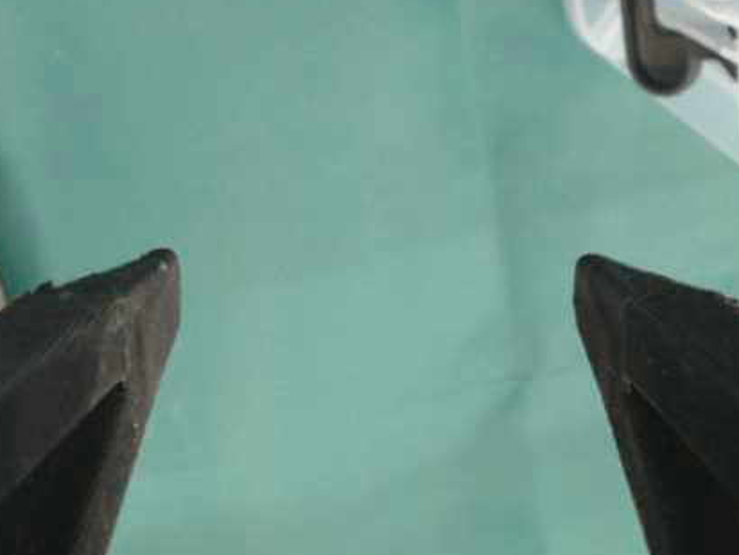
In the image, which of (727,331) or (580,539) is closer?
(727,331)

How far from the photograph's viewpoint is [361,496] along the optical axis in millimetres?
500

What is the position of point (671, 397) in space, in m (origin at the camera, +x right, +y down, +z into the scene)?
(0.034, 0.013, 0.128)

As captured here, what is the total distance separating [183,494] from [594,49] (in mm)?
247

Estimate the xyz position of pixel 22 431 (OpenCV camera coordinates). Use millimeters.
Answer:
(-33, 15, 109)

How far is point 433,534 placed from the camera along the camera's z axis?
51.5cm

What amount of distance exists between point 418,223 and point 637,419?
1.018 feet

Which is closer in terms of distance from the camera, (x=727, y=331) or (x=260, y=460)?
(x=727, y=331)

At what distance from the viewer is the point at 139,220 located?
430 millimetres

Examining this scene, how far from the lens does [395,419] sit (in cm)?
48.7

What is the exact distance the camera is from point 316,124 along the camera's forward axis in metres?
0.43

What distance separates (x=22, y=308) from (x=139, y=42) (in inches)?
11.31

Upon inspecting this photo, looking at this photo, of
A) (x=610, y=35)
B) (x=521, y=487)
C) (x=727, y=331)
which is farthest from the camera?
(x=521, y=487)

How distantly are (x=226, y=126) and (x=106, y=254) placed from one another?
68mm

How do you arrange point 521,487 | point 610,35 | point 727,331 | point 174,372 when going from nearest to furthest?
point 727,331, point 610,35, point 174,372, point 521,487

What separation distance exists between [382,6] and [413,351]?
144mm

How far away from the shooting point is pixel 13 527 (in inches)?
5.13

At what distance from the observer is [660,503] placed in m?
0.13

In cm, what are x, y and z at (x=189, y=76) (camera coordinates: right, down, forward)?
(-6.5, -7.3, 41.0)

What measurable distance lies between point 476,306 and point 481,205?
0.04 m

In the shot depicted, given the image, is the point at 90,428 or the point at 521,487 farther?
the point at 521,487

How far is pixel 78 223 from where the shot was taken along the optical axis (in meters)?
0.43

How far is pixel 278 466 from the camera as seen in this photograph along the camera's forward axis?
1.597 ft
